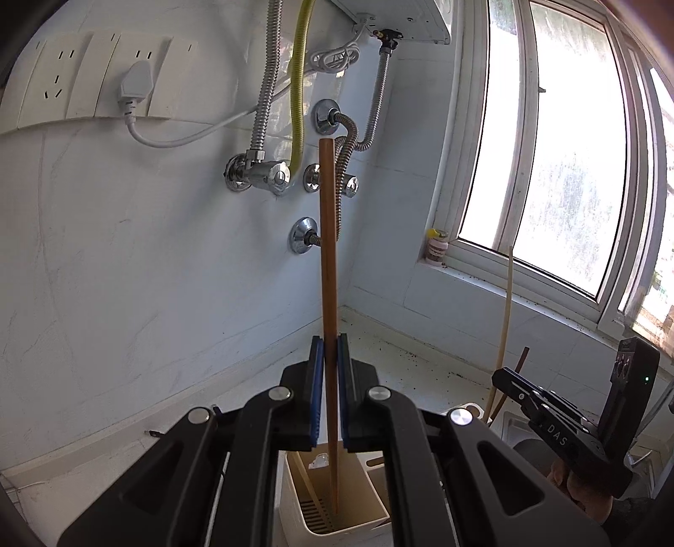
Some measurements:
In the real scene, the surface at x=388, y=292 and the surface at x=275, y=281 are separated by 300 mm, point to point.
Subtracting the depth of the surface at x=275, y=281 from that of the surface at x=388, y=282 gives 186 mm.
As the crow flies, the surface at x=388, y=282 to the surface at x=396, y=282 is 20 mm.
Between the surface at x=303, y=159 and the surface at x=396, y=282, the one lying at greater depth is the surface at x=396, y=282.
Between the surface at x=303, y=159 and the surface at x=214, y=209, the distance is 166 mm.
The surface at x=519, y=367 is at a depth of 230 mm.
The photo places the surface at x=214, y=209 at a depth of 278 mm.
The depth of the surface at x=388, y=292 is 617 mm.
